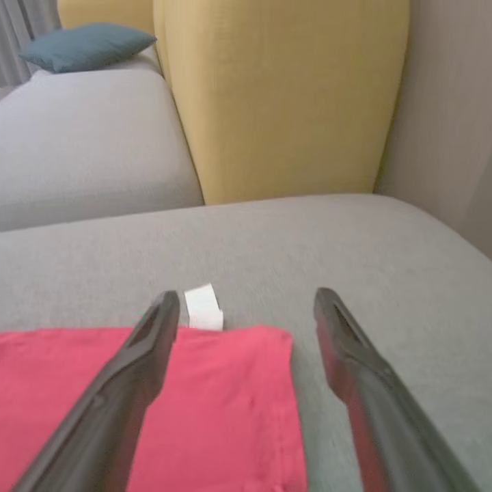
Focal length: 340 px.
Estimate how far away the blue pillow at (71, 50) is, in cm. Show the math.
Actual size ≈ 55.4 cm
Endpoints: (25, 60), (150, 34)
Apparent size = √((150 - 25)² + (60 - 34)²) = 128 px
Depth = focal length × actual size / apparent size = 340 × 55.4 / 128 = 147.2 cm
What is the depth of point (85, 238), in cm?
37.7
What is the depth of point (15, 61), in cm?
286.2
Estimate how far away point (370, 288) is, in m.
0.31
